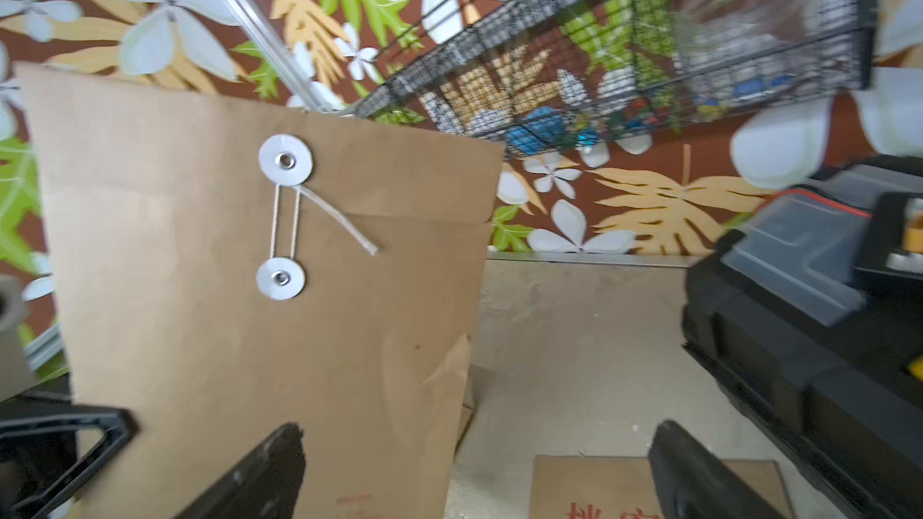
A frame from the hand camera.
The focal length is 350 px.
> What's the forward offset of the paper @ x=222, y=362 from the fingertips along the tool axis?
9.0 cm.
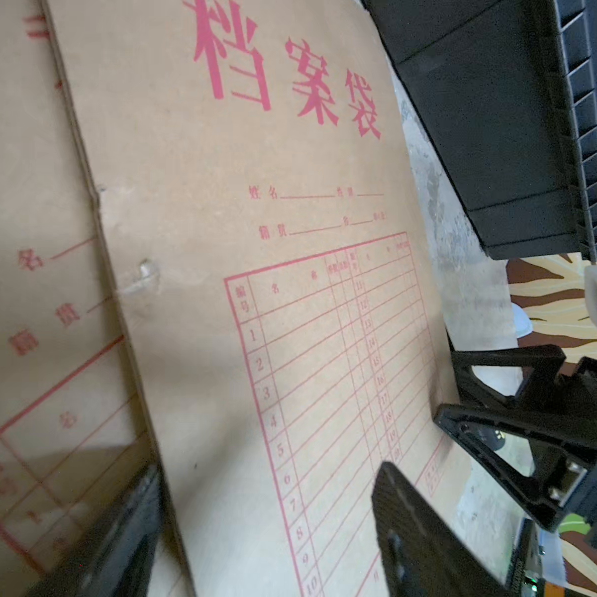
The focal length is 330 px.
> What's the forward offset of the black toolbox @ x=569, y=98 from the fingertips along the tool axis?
21.4 cm.
